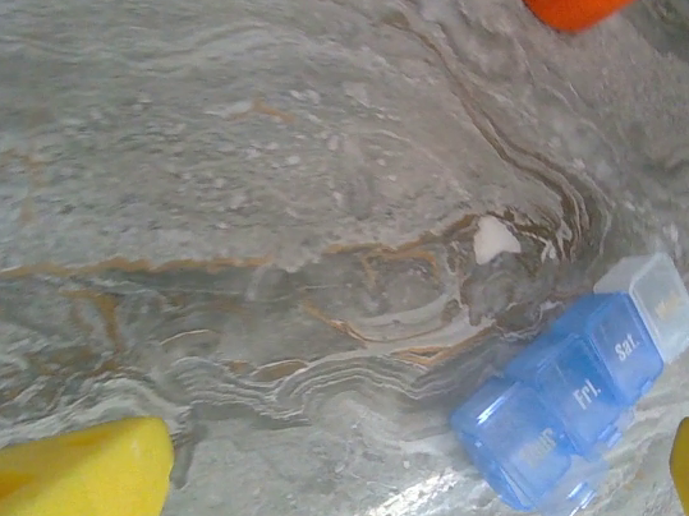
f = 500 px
**Question:** What's the actual width across the blue container at (517, 442), in m? Just the number.
**Answer:** 0.034

**Question:** What is the length of the blue container at (517, 442) at its widest or tallest, whichever is longer, in m? Just the number.
**Answer:** 0.053

